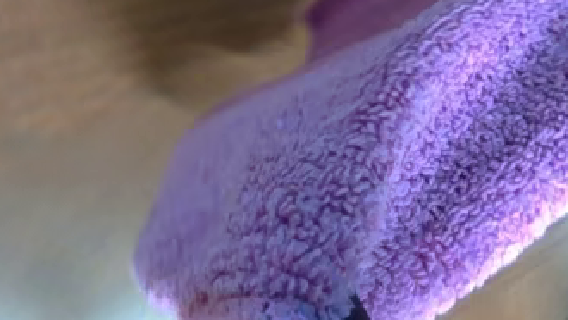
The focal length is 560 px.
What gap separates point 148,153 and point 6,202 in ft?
0.308

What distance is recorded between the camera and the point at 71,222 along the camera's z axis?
1.262ft

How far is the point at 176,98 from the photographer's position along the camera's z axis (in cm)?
40.0

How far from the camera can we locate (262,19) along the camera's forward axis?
416 mm

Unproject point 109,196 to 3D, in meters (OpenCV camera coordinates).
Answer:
(-0.119, 0.024, 0.391)

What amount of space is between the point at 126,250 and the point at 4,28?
16.7 cm

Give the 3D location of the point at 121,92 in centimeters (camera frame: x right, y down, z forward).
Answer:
(-11.1, -4.7, 38.7)

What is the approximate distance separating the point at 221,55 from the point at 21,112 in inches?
5.44

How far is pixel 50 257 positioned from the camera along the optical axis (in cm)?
38.2

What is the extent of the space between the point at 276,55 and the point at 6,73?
0.604 ft

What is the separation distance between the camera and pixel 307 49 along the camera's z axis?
0.429 m

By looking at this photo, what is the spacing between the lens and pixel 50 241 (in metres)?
0.381

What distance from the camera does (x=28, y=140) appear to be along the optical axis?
37.1 centimetres

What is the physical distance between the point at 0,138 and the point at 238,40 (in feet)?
0.563

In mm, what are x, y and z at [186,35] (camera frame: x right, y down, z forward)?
(-69, -90, 398)

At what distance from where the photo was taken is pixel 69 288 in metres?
0.388

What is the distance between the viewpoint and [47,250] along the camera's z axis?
1.250 ft
